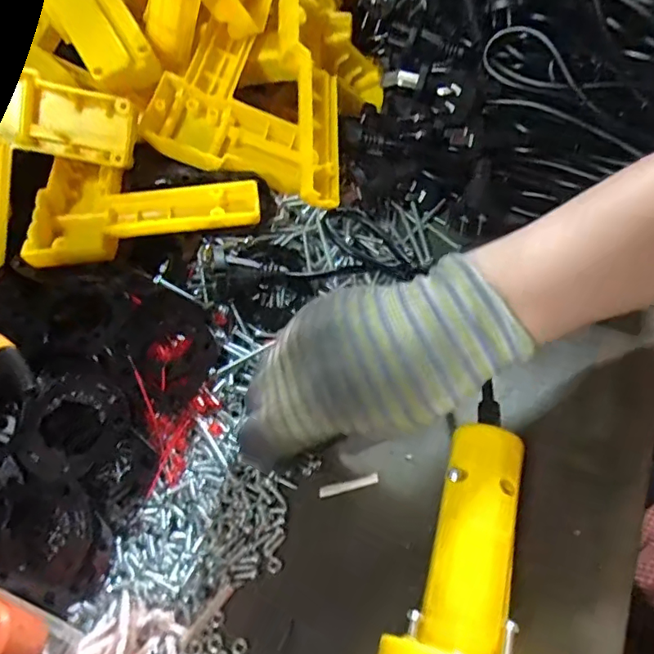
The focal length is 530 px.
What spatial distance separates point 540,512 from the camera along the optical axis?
0.894 ft

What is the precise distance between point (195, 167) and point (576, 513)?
31.9cm

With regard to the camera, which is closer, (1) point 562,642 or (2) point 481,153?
(1) point 562,642

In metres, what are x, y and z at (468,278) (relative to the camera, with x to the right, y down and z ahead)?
(0.063, -0.022, 0.236)

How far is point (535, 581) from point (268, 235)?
10.04 inches

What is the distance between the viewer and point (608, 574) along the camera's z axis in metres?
0.253

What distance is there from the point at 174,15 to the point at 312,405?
0.265 metres

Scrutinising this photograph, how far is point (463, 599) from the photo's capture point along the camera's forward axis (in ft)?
0.684

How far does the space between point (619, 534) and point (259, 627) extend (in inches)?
7.19

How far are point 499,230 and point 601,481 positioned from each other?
20.0cm

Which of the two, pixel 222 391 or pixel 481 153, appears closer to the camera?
pixel 222 391

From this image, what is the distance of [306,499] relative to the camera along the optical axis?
0.287m

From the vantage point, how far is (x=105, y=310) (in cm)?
32.6

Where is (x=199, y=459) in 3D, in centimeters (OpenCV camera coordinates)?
(-7.0, 7.2, 29.1)

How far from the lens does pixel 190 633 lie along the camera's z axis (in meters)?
0.247

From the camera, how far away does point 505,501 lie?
230 millimetres

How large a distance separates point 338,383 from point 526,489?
13.3cm

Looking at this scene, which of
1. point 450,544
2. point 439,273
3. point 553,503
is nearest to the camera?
point 450,544

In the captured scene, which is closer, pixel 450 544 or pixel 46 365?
pixel 450 544

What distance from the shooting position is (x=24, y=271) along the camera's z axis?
32.9 cm

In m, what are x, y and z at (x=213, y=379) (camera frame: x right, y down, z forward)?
(-0.067, 0.031, 0.313)

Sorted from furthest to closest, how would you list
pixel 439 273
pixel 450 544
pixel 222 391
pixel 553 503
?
pixel 222 391, pixel 553 503, pixel 439 273, pixel 450 544

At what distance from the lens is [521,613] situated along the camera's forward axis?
0.243 metres
